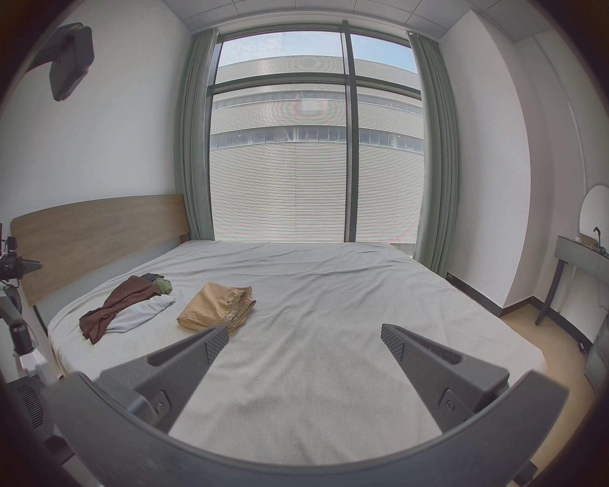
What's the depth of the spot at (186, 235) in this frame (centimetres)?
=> around 144.8 centimetres
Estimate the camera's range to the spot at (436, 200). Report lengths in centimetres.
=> around 124.5 centimetres
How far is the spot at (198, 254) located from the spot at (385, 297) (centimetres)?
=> around 124.5 centimetres
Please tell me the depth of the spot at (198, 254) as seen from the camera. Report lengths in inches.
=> around 43.9 inches
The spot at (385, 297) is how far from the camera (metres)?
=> around 0.625 metres
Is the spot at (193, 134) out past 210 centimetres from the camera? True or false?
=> false
